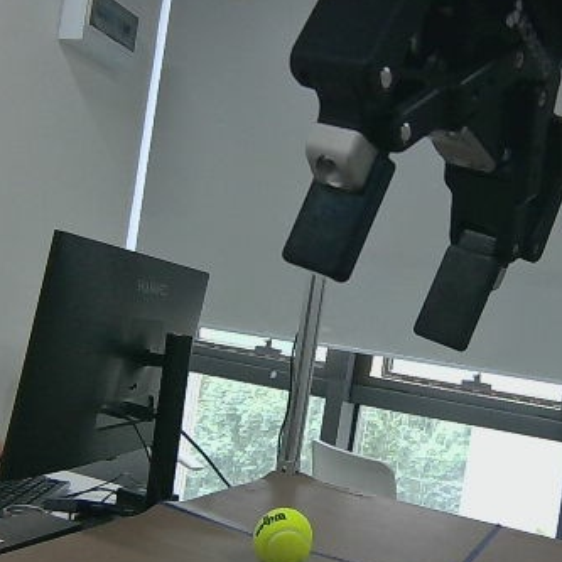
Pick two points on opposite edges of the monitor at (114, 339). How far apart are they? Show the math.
Actual span ~ 31.1 cm
Edges: (89, 463), (133, 252)
Span in the image = sqrt((133 - 89)**2 + (463 - 252)**2) = 216 px
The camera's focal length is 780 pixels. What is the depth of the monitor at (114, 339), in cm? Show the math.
Depth = focal length * actual span / span in the image = 780 * 31.1 / 216 = 112.3 cm
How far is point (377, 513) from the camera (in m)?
1.219
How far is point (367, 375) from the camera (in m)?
2.839
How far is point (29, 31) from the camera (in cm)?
224.4
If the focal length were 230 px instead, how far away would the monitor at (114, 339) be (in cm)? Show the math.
Depth = focal length * actual span / span in the image = 230 * 31.1 / 216 = 33.1 cm
